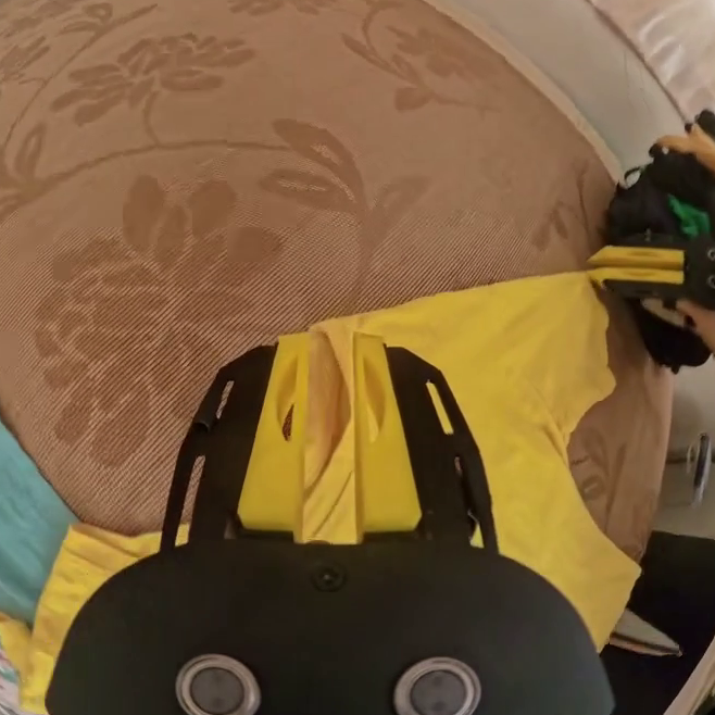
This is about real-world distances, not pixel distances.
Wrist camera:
d(point (x=145, y=423), point (x=511, y=514)) = 400 millimeters
point (x=132, y=404) ↔ point (x=262, y=118) distance = 339 millimeters
farther one between point (x=145, y=423) and point (x=262, y=118) = Point (x=262, y=118)
point (x=511, y=514) depth from viewpoint = 317 millimeters
point (x=572, y=262) or point (x=316, y=230) in front = Point (x=316, y=230)
